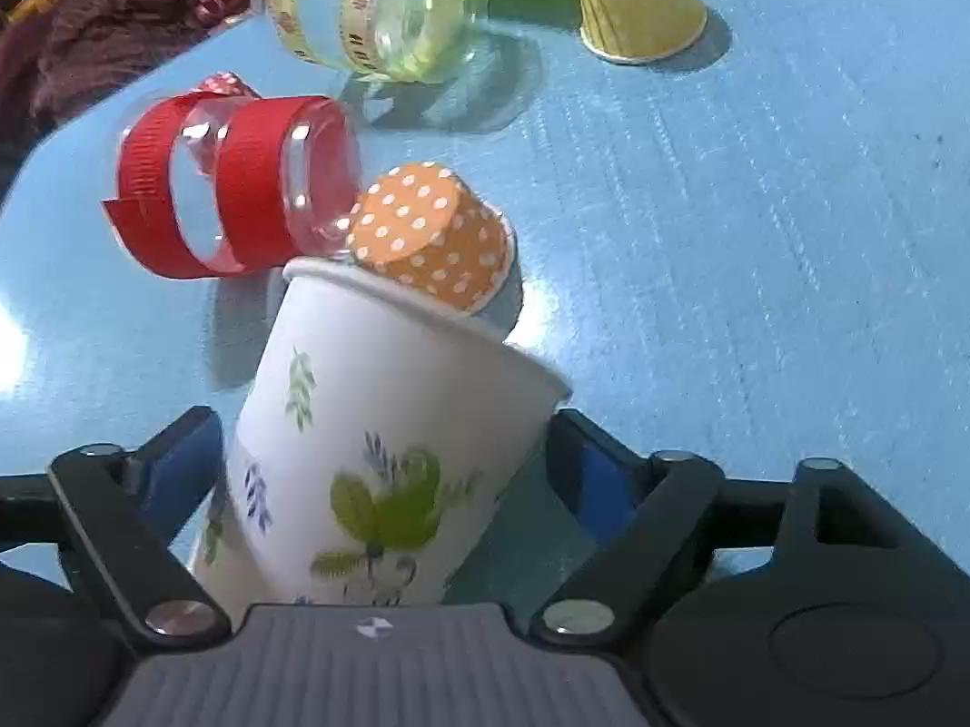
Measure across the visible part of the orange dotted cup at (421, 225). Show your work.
True size ≈ 4.9 cm
Edges: (360, 197), (511, 268)
Size in pixels = √((511 − 360)² + (268 − 197)²) = 167 px
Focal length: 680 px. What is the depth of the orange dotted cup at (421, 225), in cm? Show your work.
Depth = focal length × true size / size in pixels = 680 × 4.9 / 167 = 20.0 cm
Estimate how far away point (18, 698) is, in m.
0.041
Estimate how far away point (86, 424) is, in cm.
25.2
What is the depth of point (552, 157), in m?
0.212
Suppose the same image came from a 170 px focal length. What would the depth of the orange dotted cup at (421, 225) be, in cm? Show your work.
Depth = focal length × true size / size in pixels = 170 × 4.9 / 167 = 5.0 cm
